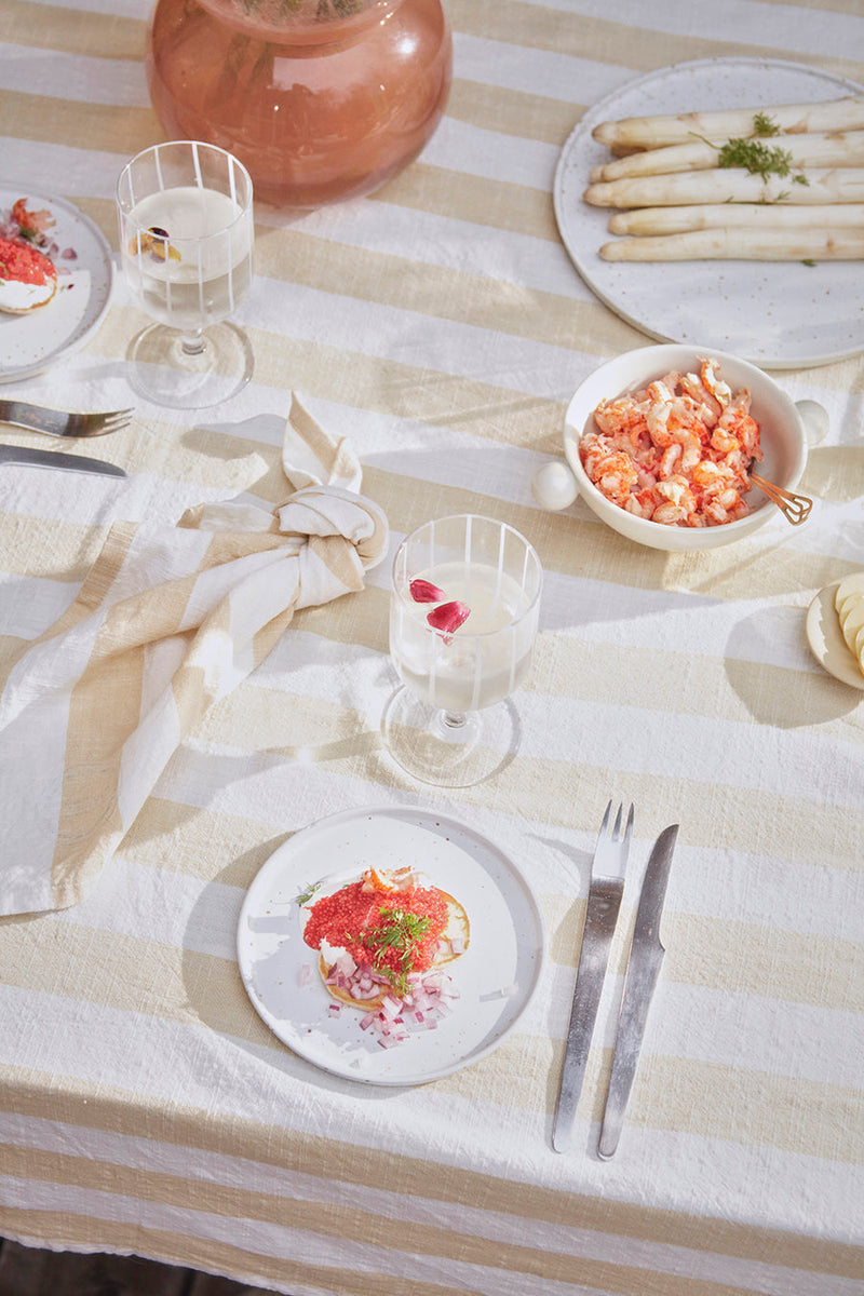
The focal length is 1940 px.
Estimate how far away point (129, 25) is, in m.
1.408
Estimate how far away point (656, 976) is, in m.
1.013
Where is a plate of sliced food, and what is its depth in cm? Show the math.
Pixel: (390, 945)
Opposite edges: (238, 937), (543, 953)
Apparent size = √((543 − 238)² + (953 − 937)²) = 305 px
Physical size ≈ 15.9 cm
Distance from the camera = focal length × physical size / apparent size = 1940 × 15.9 / 305 = 101.1 cm
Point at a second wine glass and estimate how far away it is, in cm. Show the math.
Pixel: (459, 646)
Opposite edges: (446, 785), (472, 513)
Apparent size = √((472 − 446)² + (785 − 513)²) = 273 px
Physical size ≈ 14.7 cm
Distance from the camera = focal length × physical size / apparent size = 1940 × 14.7 / 273 = 104.5 cm
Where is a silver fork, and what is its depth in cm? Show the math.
Pixel: (591, 964)
Opposite edges: (559, 1151), (619, 806)
Apparent size = √((619 − 559)² + (1151 − 806)²) = 350 px
Physical size ≈ 18.3 cm
Distance from the camera = focal length × physical size / apparent size = 1940 × 18.3 / 350 = 101.4 cm
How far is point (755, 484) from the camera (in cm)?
114.7
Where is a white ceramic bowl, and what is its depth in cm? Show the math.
Pixel: (764, 410)
Opposite edges: (566, 416), (805, 462)
Apparent size = √((805 − 566)² + (462 − 416)²) = 243 px
Physical size ≈ 14.5 cm
Distance from the camera = focal length × physical size / apparent size = 1940 × 14.5 / 243 = 115.8 cm
